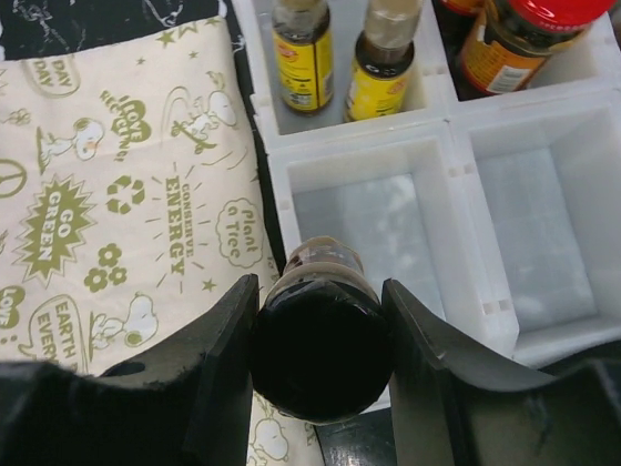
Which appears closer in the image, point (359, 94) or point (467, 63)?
point (359, 94)

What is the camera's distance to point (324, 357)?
11.2 cm

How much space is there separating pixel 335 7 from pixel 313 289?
34.0 cm

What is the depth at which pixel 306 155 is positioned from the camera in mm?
279

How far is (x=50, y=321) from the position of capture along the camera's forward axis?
308 mm

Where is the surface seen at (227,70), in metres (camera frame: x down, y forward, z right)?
(-0.126, 0.338, -0.064)

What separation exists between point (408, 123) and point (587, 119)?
0.136 meters

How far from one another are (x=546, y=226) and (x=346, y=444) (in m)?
0.234

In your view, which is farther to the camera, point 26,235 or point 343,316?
point 26,235

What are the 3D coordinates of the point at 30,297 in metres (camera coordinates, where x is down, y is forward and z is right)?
(0.046, 0.311, -0.197)

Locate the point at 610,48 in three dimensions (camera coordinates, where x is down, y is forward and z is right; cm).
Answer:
(-12.7, 28.6, 20.6)

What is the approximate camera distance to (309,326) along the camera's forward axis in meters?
0.112

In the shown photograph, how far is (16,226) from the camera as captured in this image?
32.8cm

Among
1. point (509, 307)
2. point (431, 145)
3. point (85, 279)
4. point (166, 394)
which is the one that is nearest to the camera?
point (166, 394)

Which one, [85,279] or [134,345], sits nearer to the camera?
[134,345]

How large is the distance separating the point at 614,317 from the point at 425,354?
12.24 inches

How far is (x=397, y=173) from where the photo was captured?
1.145 feet

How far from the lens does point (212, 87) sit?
0.333m

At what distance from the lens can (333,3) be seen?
1.243 feet

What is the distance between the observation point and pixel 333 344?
11.2 centimetres

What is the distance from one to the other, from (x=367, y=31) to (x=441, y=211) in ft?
0.425

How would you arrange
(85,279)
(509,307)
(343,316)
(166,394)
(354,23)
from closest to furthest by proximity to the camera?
(166,394) < (343,316) < (509,307) < (85,279) < (354,23)

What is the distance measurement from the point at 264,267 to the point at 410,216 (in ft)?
0.412
